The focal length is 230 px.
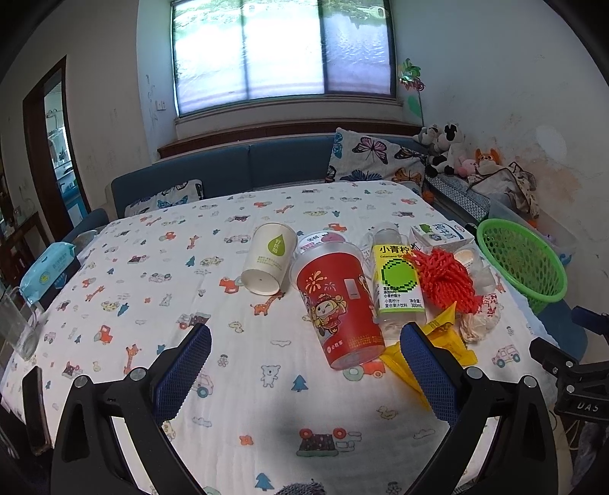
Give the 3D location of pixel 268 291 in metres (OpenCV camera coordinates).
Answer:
(-0.048, 0.044, 0.311)

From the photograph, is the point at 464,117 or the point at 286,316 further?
the point at 464,117

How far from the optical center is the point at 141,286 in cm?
34.2

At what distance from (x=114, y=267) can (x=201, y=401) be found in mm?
391

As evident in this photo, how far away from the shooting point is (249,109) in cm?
165.4

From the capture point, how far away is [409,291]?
23.6 cm

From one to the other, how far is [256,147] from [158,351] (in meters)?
1.26

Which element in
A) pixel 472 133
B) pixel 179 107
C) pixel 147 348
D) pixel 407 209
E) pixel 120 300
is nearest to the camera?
pixel 147 348

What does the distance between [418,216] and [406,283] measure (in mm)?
304

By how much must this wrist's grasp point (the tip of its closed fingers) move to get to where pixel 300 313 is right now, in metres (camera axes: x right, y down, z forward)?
(-0.003, 0.033, 0.155)

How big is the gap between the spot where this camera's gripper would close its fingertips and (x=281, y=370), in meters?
0.12

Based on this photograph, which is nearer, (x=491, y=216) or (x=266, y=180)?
(x=491, y=216)

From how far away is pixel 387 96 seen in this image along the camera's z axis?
5.695 feet

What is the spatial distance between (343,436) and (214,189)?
55.82 inches

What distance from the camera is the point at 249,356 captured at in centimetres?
23.8

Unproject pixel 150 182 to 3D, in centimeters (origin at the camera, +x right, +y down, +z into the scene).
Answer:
(-99.9, -50.0, 123.7)

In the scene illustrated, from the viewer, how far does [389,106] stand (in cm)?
171.3

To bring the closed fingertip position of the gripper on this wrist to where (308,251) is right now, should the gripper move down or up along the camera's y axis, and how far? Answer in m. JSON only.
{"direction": "up", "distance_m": 0.043}

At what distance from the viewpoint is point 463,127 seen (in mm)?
1050

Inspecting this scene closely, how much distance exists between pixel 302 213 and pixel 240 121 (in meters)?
1.70

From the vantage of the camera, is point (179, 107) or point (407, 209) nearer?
point (407, 209)

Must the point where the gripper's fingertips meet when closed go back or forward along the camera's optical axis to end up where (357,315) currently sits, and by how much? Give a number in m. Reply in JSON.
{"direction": "forward", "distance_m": 0.071}

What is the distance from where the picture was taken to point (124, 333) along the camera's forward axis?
0.843ft

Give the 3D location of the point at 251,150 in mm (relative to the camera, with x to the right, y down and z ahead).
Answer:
(-306, -637, 1244)

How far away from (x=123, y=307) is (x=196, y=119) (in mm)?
1973

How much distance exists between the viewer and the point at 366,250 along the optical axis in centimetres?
36.1

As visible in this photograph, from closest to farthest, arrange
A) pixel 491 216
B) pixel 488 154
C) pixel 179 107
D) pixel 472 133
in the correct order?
1. pixel 491 216
2. pixel 488 154
3. pixel 472 133
4. pixel 179 107
